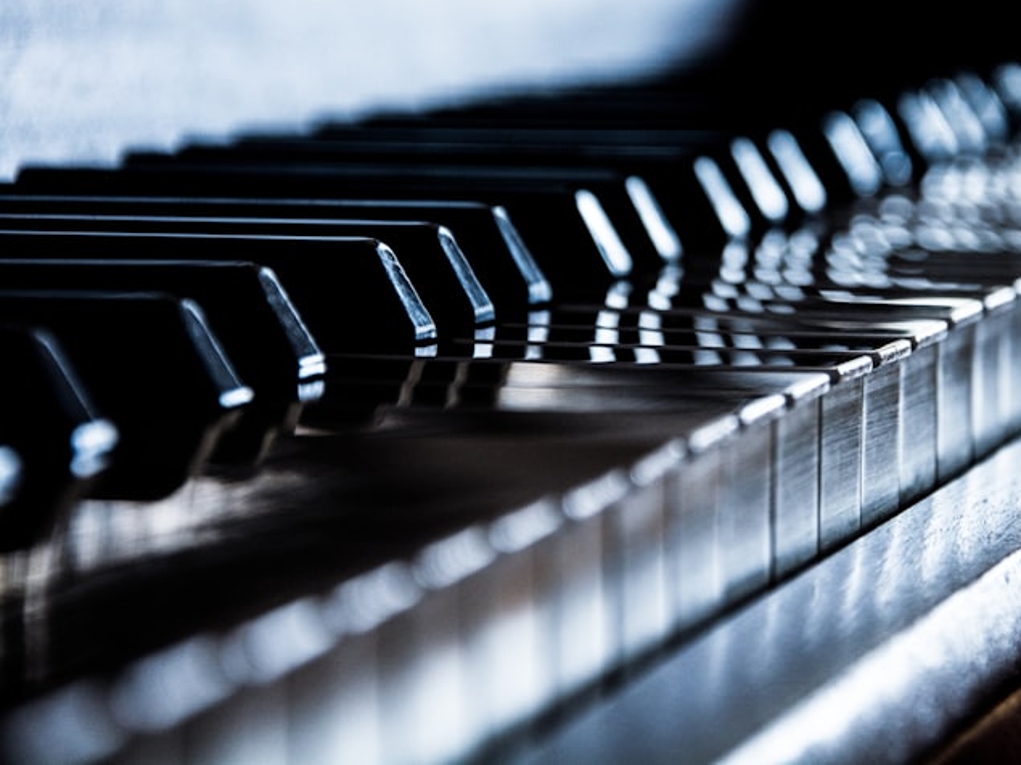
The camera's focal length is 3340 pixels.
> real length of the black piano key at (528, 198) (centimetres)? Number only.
8.5
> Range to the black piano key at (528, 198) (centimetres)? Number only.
45.1
